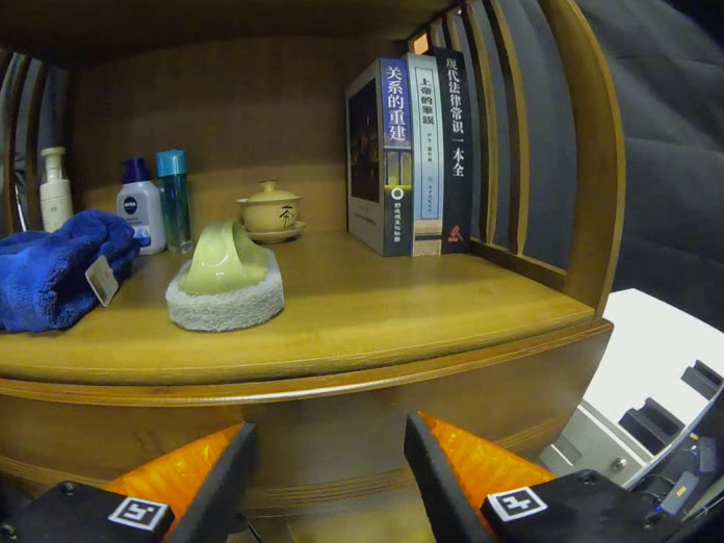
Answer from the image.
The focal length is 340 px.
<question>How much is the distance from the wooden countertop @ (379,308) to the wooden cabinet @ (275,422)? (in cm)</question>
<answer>11.2 centimetres.</answer>
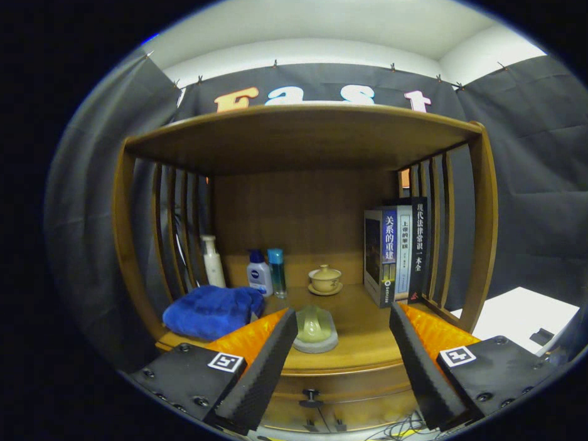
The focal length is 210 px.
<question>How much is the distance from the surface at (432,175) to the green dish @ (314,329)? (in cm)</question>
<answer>38.9 centimetres.</answer>
